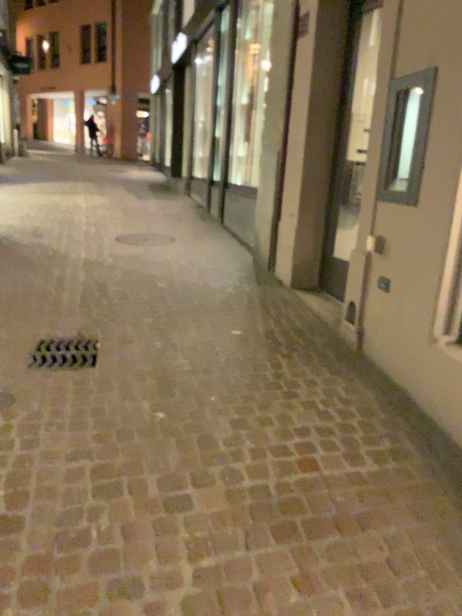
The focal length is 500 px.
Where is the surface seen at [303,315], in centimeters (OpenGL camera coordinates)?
(54, -10, -370)

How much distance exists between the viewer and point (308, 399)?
2527 millimetres

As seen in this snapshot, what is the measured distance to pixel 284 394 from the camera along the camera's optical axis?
8.41 ft

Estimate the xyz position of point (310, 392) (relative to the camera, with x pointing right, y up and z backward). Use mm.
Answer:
(414, -469, -2598)

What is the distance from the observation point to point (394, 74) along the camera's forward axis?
2762 mm

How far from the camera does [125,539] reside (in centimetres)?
164

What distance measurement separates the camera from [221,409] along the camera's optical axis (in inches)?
94.8

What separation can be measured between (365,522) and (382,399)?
35.2 inches

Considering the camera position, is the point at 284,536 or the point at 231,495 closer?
the point at 284,536

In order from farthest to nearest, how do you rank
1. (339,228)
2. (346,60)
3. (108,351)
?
1. (339,228)
2. (346,60)
3. (108,351)

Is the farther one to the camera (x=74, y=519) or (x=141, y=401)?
(x=141, y=401)

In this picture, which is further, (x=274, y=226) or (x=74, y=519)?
(x=274, y=226)

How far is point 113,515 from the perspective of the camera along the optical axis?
5.70ft

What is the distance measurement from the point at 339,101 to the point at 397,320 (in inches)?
87.9

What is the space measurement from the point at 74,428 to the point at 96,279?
226 cm

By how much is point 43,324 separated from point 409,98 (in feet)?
8.50

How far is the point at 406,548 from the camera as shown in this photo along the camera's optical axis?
1657 mm

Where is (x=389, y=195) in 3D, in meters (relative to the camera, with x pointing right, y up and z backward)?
(0.91, 0.60, -2.86)

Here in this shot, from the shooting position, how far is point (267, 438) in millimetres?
2203

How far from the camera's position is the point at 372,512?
1805 mm

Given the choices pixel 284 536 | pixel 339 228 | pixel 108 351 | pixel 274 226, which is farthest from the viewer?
pixel 274 226

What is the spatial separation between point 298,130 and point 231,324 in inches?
72.5

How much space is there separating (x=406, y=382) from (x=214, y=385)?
39.8 inches
